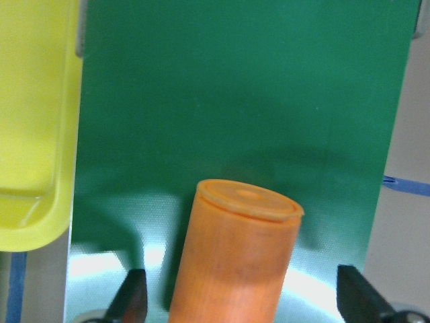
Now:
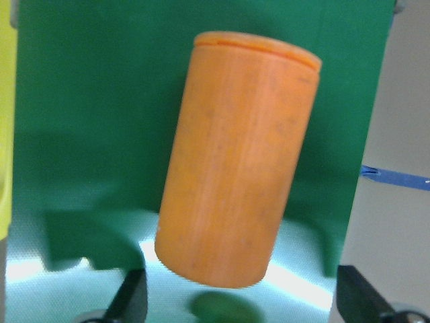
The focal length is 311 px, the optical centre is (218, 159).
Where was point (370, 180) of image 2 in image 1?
[388, 189]
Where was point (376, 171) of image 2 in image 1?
[394, 180]
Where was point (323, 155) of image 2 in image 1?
[345, 166]
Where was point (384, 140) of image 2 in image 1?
[401, 151]
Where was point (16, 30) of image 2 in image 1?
[80, 56]
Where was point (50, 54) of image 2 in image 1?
[109, 77]
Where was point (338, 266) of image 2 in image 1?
on the gripper
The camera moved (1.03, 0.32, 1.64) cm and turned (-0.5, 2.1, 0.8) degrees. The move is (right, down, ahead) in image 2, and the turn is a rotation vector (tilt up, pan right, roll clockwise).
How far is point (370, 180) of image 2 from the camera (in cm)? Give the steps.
Same point in image 1: (388, 189)
Lens distortion: small
Without the rotation = (388, 189) rotated by (0.5, -2.1, -0.8) degrees = (374, 183)
Shift in x = 374 - 370 = 4 px, too small to triangulate
Depth by eye ≈ 22.8 cm
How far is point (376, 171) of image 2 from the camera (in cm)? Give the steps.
Same point in image 1: (394, 180)
Lens distortion: small
Without the rotation = (394, 180) rotated by (0.5, -2.1, -0.8) degrees = (379, 175)
Shift in y = 175 - 171 = 4 px, too small to triangulate
Depth by eye ≈ 22.7 cm
